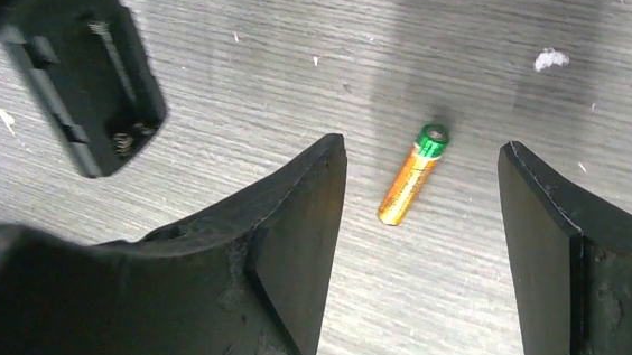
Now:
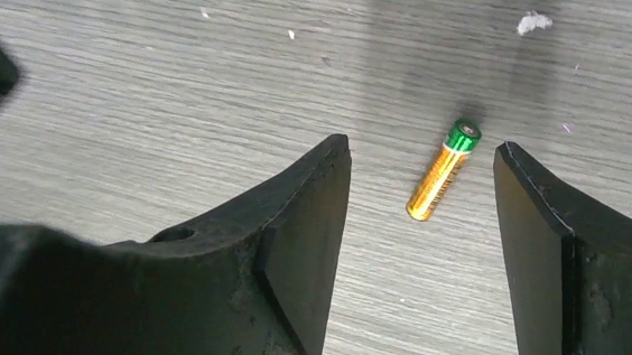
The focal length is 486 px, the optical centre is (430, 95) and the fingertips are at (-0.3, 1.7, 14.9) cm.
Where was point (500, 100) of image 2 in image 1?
[515, 134]
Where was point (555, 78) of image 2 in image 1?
[571, 116]
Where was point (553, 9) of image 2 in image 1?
[570, 47]
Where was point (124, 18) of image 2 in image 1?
[164, 39]
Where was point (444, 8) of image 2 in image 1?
[462, 41]
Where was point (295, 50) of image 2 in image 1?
[318, 76]
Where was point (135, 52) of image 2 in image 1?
[170, 71]
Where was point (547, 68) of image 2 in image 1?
[563, 105]
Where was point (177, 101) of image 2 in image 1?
[206, 119]
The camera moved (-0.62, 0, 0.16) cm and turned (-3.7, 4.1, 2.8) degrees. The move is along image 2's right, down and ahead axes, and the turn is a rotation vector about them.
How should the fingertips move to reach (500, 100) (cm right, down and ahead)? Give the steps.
Same point in image 1: (515, 134)
Lens distortion: small
With the camera's turn undone = (515, 134) rotated by (3.7, -4.1, -2.8) degrees = (480, 99)
Parallax in x = 480 − 500 = -20 px
Pixels from centre = 480 − 430 = 50 px
Depth = (focal length × move right − pixels from centre × move ahead) / parallax = (486 × (-0.62) − 50 × 0.16) / (-20) = (-301.32 − 8) / (-20) = -309.32 / (-20) = 15.5 cm
Right of the camera = (x − centre x) × depth / focal length = (500 − 430) × 15.5 / 486 = 2.2 cm
Down from the camera = (y − centre y) × depth / focal length = (100 − 95) × 15.5 / 486 = 0.2 cm
Offset = (right, down, depth) − fingertips = (2.2, 0.2, 15.5) − (-0.3, 1.7, 14.9) = (2.5, -1.5, 0.6) cm
Between the fingers? maybe
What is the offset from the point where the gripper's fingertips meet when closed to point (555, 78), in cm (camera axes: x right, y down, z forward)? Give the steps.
Same point in image 1: (571, 116)
Lens distortion: small
With the camera's turn undone = (571, 116) rotated by (3.7, -4.1, -2.8) degrees = (534, 79)
Parallax in x = 534 − 555 = -21 px
Pixels from centre = 534 − 430 = 104 px
Depth = (focal length × move right − pixels from centre × move ahead) / parallax = (486 × (-0.62) − 104 × 0.16) / (-21) = (-301.32 − 16.64) / (-21) = -317.96 / (-21) = 15.1 cm
Right of the camera = (x − centre x) × depth / focal length = (555 − 430) × 15.1 / 486 = 3.9 cm
Down from the camera = (y − centre y) × depth / focal length = (78 − 95) × 15.1 / 486 = -0.5 cm
Offset = (right, down, depth) − fingertips = (3.9, -0.5, 15.1) − (-0.3, 1.7, 14.9) = (4.2, -2.2, 0.2) cm
Between the fingers? no
